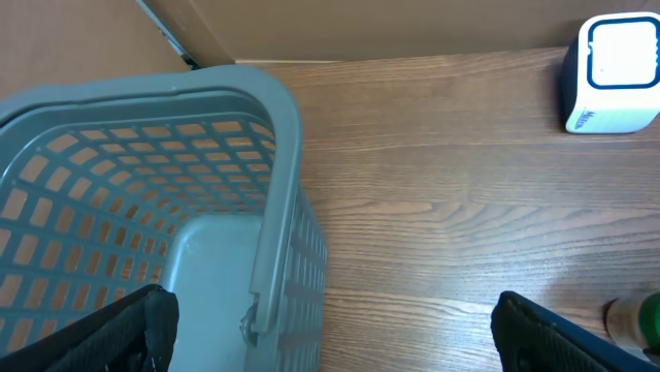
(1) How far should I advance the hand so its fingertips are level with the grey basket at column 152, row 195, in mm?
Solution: around 301 mm
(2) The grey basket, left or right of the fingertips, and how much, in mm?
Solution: left by 225 mm
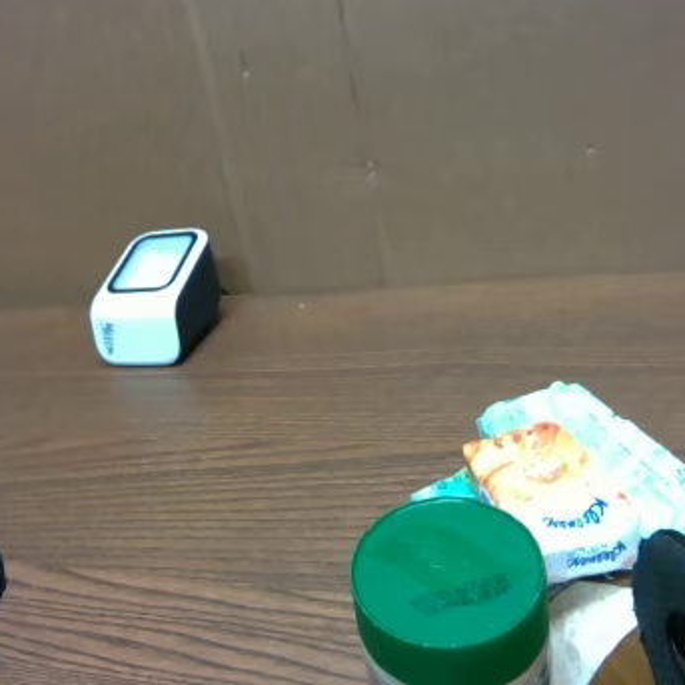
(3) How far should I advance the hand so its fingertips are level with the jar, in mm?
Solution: around 93 mm
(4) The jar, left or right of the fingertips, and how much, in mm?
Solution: right by 39 mm
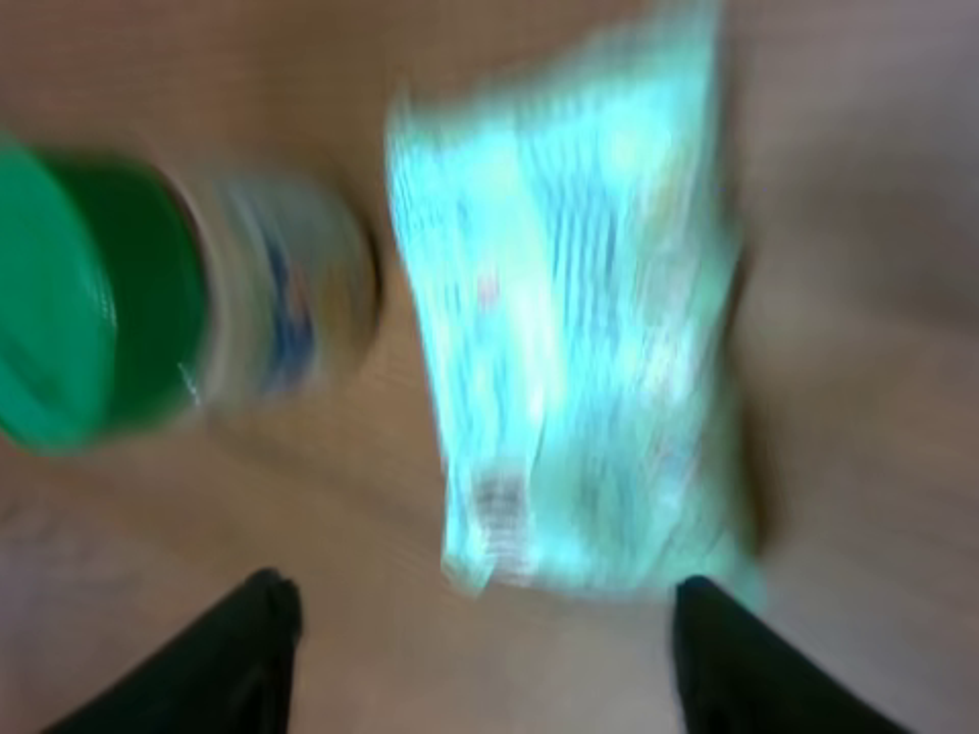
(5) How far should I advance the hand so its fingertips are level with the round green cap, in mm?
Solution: around 49 mm
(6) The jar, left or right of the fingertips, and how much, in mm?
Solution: left by 67 mm
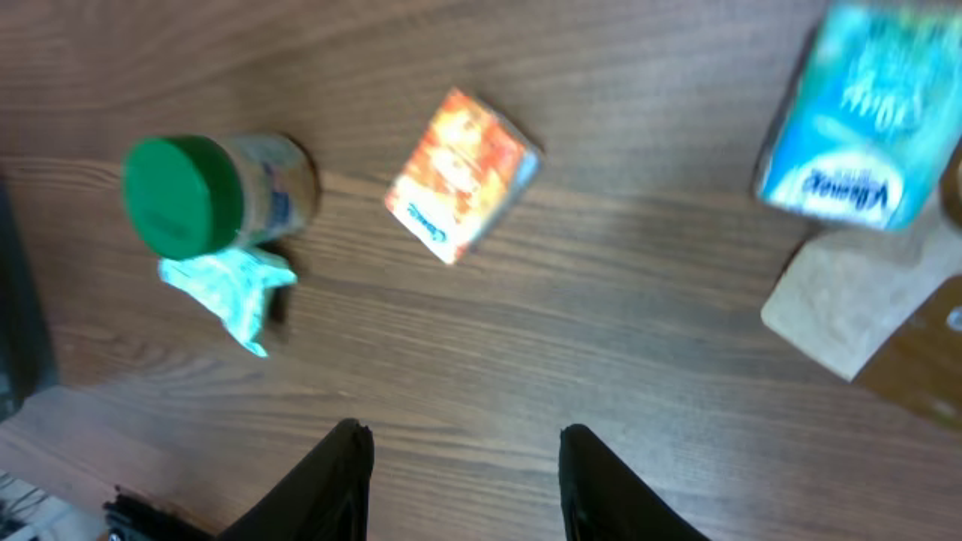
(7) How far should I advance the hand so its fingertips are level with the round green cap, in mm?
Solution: around 170 mm
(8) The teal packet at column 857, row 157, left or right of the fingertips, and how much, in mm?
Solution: right by 131 mm
